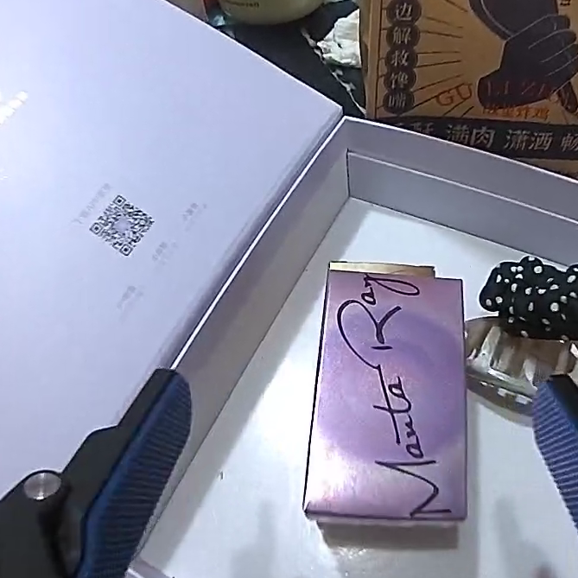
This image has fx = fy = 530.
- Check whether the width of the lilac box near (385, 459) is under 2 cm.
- No.
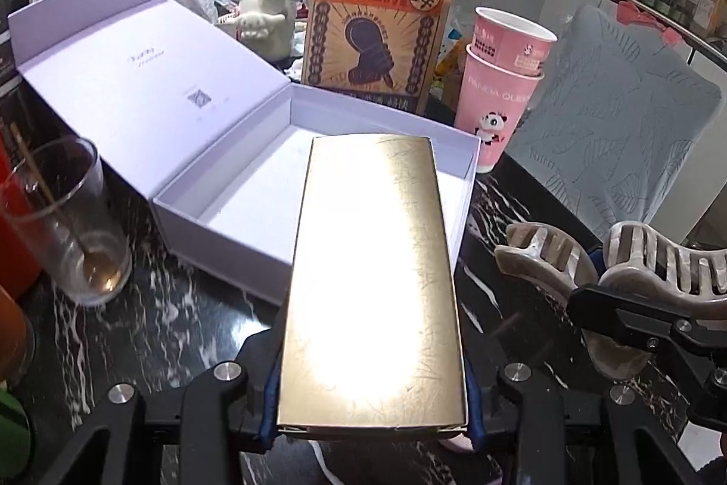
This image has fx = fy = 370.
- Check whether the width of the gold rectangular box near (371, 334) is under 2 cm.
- No.
